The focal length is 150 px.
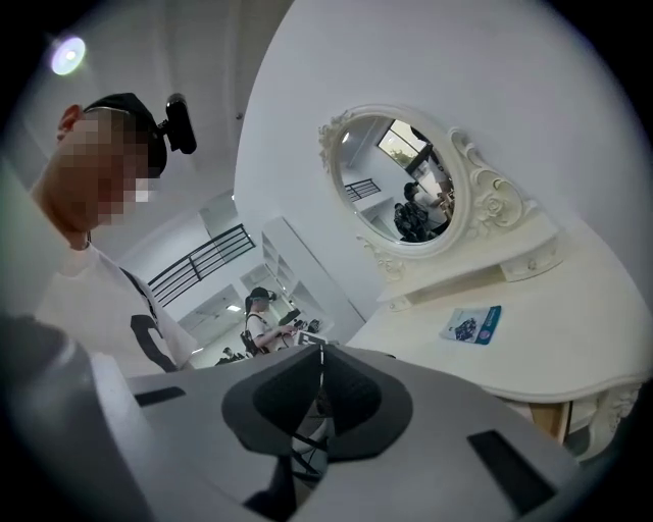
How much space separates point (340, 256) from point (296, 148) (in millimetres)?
787

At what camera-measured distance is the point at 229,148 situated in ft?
9.93

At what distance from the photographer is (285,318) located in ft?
8.38

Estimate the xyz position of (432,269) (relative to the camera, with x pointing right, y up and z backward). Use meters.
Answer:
(0.449, -0.008, -0.562)

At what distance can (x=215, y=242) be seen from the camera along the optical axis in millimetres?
3318

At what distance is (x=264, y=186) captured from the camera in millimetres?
1430

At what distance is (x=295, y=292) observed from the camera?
1769mm

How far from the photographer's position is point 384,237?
2.303 feet

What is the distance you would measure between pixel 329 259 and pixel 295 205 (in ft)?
1.74

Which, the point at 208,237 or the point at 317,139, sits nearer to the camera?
the point at 317,139

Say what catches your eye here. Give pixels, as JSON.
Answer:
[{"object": "blue packet", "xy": [472, 325]}, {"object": "oval mirror", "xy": [403, 190]}]

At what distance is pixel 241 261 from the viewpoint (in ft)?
10.33

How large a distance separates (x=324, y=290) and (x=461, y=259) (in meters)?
1.08

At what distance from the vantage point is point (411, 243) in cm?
61.3

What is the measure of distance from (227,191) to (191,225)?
138.2cm

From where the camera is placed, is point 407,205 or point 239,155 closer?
point 407,205

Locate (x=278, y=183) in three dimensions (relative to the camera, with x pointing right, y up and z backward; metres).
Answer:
(-0.389, 0.732, -1.209)

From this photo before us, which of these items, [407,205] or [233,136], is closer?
[407,205]
